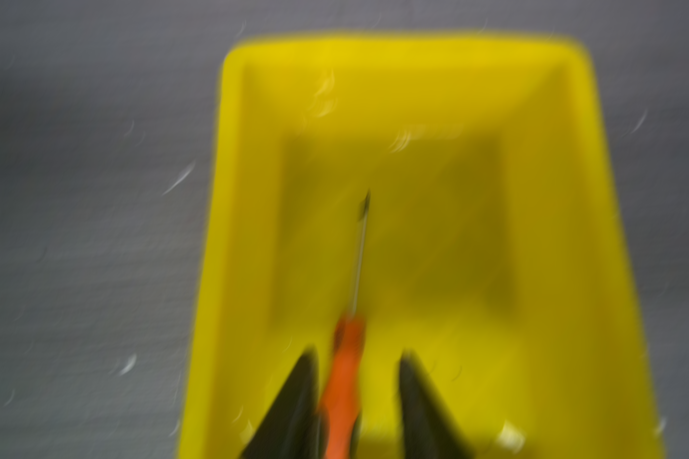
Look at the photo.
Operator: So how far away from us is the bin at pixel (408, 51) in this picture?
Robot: 13.7 cm.
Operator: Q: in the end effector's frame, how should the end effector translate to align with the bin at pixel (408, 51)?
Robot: Right: 2.3 cm, up: 8.6 cm.
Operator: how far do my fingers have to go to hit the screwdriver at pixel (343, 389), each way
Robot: Left: 1.0 cm, down: 6.6 cm, forward: 3.3 cm.
